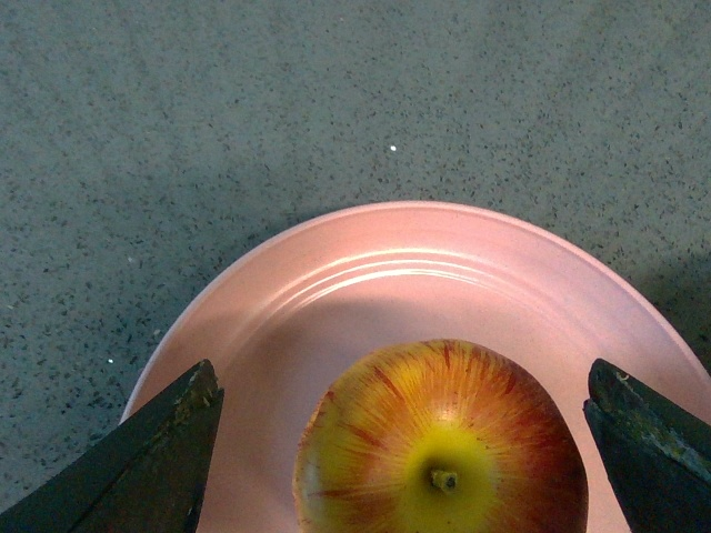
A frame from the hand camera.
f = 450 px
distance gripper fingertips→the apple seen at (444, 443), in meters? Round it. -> 0.02 m
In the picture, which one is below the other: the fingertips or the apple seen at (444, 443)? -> The apple seen at (444, 443)
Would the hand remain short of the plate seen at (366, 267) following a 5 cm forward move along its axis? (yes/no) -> Yes
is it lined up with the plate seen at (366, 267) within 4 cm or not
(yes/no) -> Yes
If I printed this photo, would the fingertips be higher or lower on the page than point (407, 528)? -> Higher
